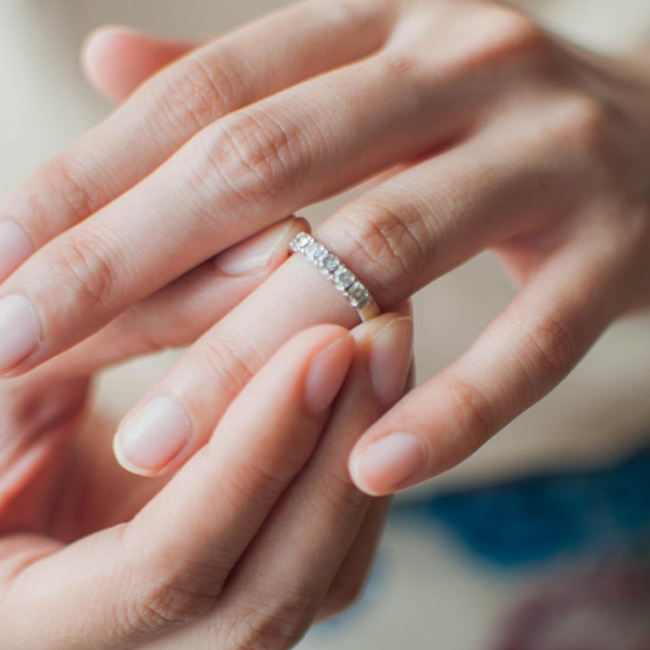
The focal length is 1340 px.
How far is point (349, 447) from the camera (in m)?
0.204
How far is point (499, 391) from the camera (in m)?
0.207
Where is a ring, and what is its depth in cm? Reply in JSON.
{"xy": [336, 275], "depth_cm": 20.5}
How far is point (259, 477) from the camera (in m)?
0.198
